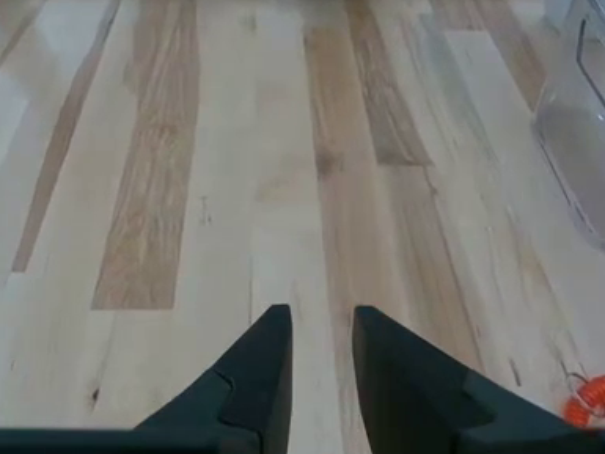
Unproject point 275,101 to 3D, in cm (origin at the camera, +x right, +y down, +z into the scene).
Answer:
(-2.2, -9.9, 40.5)

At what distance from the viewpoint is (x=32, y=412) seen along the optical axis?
23.6 centimetres

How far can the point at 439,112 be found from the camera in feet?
1.332

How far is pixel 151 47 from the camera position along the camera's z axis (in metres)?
0.446

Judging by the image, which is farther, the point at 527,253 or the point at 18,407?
the point at 527,253

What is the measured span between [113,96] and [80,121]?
0.121 ft

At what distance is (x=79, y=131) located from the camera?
37.0 cm

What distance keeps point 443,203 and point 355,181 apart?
60 mm

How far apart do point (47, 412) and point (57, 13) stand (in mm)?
395

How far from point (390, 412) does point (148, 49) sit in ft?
1.424

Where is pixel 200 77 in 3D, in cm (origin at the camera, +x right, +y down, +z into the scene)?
(-8.5, -12.3, 42.0)

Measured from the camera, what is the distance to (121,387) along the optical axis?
24.8 centimetres

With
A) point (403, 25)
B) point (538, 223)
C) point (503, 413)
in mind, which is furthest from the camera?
point (403, 25)

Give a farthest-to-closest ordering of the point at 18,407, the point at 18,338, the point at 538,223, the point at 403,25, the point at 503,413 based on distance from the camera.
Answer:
the point at 403,25 > the point at 538,223 > the point at 18,338 > the point at 18,407 > the point at 503,413

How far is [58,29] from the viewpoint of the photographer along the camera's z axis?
18.09 inches

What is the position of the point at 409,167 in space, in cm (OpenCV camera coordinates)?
(7.4, -4.2, 36.4)

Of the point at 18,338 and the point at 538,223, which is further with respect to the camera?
the point at 538,223

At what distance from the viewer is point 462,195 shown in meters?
0.348

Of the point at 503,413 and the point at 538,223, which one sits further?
the point at 538,223

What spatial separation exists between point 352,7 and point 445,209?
10.60 inches

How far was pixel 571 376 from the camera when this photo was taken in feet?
0.879

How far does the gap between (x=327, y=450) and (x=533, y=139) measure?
281 mm

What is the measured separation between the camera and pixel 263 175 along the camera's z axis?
1.149 ft
